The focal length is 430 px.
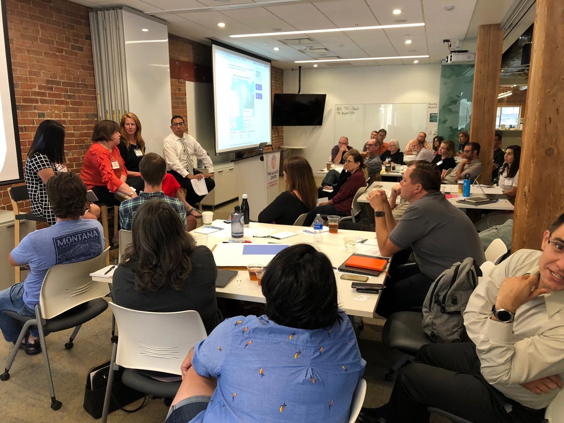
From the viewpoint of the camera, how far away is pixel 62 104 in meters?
4.84

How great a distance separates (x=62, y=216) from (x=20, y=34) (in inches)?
116

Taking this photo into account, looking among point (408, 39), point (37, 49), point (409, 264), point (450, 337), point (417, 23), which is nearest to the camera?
point (450, 337)

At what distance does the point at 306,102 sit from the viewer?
36.9 feet

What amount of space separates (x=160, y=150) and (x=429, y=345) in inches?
197

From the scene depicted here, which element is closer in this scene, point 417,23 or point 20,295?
point 20,295

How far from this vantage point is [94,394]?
7.22 feet

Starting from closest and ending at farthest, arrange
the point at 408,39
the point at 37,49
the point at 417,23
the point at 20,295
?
1. the point at 20,295
2. the point at 37,49
3. the point at 417,23
4. the point at 408,39

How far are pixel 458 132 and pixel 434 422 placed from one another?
986 cm

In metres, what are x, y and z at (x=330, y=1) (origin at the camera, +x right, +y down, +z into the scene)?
(0.58, -2.48, 5.03)

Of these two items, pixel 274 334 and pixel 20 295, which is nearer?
pixel 274 334

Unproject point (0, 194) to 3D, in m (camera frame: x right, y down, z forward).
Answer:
(-2.80, -0.17, 4.24)

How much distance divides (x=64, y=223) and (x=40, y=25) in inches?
125

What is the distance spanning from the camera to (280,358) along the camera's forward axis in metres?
1.17

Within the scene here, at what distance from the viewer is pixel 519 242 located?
247cm

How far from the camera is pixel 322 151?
12.0 metres

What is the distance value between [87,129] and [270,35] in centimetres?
342

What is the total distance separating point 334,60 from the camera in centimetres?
995

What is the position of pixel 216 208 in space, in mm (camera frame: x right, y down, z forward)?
(-1160, -54, 7574)

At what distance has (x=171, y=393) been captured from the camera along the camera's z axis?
70.6 inches

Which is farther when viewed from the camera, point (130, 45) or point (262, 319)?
point (130, 45)

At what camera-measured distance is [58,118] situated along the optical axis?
482 cm

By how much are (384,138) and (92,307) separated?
9.07 m
